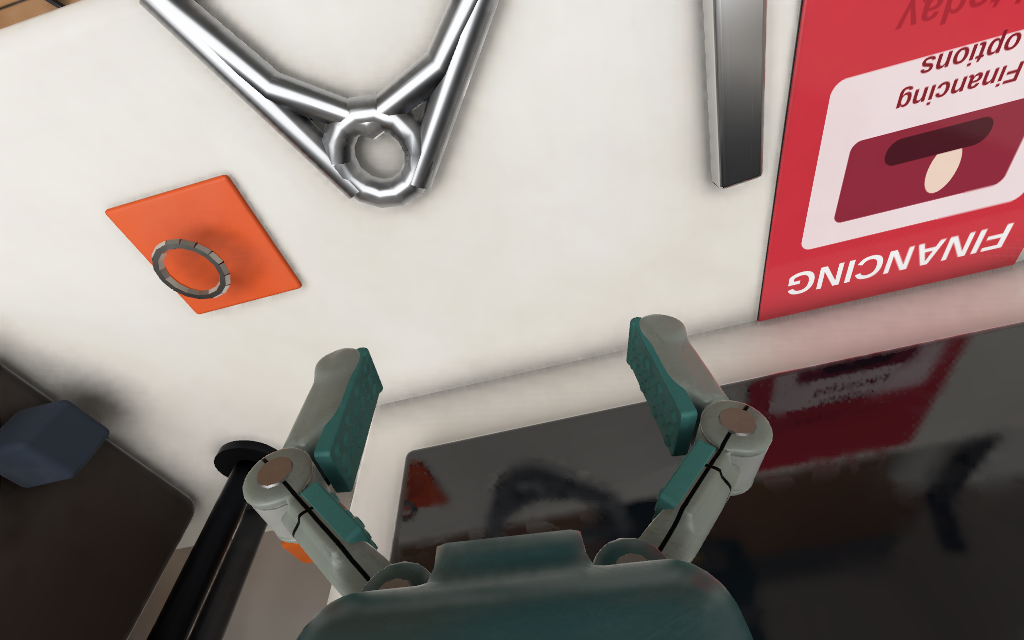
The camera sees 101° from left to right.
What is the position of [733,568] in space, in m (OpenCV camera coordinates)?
(0.122, 0.137, 0.236)

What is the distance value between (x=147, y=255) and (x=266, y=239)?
90mm

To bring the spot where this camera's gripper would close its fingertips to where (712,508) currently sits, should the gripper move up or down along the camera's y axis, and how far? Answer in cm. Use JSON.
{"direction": "down", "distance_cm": 2.4}

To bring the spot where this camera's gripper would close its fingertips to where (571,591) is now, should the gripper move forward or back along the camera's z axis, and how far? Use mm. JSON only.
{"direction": "back", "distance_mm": 67}

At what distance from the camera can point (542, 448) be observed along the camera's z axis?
1.063 feet

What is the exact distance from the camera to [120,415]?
16.81 inches

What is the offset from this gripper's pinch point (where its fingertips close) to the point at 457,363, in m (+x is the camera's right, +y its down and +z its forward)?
(-0.050, 0.033, 0.292)

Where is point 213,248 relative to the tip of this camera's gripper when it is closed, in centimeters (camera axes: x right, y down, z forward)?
(-21.8, -6.2, 19.7)

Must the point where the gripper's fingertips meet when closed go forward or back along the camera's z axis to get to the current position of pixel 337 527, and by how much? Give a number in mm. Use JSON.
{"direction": "back", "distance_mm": 45}

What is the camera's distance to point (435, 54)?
0.789 feet

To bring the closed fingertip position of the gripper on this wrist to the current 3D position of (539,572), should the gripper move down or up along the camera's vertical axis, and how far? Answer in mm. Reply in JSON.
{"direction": "down", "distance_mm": 25}

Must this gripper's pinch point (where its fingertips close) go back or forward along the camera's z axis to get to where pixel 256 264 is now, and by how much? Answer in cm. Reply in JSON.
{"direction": "forward", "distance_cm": 20.7}

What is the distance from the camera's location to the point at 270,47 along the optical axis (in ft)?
0.814

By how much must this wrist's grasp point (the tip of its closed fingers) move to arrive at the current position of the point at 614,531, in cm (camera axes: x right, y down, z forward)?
(6.7, 12.3, 14.6)

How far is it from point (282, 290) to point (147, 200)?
0.101 metres

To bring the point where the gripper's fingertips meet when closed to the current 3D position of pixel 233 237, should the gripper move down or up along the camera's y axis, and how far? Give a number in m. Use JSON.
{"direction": "up", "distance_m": 0.069}

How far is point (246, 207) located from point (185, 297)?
4.10 inches

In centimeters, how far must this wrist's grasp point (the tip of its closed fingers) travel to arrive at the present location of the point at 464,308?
25.6

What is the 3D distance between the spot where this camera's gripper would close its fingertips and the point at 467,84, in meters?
0.203

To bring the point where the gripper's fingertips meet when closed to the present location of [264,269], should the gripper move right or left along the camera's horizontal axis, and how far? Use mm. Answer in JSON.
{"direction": "left", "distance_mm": 188}
